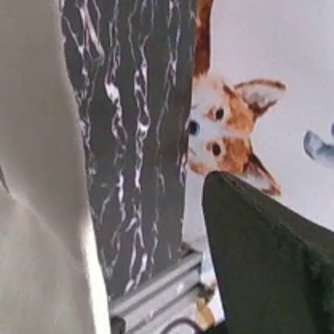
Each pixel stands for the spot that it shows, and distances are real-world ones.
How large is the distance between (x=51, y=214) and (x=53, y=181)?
0.40 inches

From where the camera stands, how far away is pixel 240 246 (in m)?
0.12

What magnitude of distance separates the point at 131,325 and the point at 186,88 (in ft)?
0.94

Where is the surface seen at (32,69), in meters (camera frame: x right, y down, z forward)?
(-0.027, -0.020, 0.125)

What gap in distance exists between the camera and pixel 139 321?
0.77 m

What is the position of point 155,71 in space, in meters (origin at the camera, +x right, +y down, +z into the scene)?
(-0.013, -0.106, 0.696)

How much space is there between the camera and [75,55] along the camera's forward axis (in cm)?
56.1

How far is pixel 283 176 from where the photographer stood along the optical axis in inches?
32.61

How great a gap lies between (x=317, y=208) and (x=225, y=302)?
70.0 centimetres

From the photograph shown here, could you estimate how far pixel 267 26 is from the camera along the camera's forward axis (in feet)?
2.63

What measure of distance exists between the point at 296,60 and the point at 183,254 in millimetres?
285

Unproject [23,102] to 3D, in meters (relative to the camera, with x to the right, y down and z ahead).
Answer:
(-0.031, -0.014, 0.131)

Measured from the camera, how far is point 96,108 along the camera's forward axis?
607mm

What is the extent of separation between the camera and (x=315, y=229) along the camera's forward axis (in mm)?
111

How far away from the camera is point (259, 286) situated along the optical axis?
115 millimetres

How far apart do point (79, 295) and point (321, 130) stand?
67.6cm

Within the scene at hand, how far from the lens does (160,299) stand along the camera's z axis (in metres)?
0.81

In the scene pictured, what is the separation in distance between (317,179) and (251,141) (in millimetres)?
92
